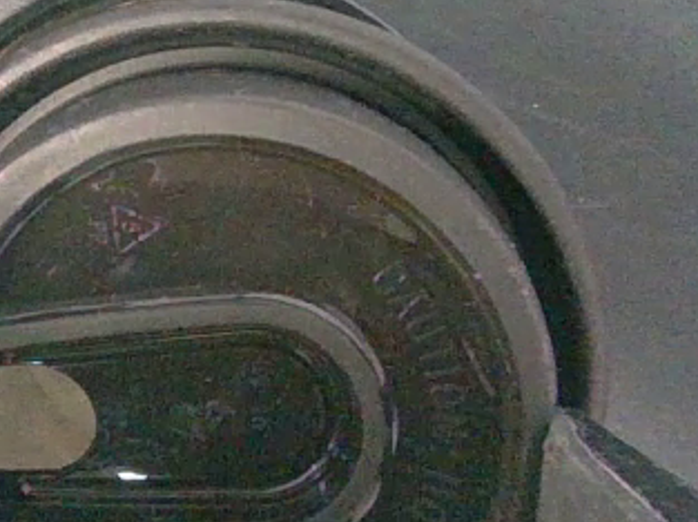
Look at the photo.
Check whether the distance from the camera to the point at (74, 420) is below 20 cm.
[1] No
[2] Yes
2
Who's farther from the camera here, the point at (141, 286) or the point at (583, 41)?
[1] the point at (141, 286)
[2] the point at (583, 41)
2
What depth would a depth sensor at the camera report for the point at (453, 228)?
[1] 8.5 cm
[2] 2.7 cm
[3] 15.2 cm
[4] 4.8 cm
1
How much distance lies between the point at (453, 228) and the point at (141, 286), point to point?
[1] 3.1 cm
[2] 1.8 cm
1
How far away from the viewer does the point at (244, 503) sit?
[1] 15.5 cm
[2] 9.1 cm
2
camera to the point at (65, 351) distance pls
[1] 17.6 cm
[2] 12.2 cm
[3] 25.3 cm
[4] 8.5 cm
4
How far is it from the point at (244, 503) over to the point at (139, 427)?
1.3 cm
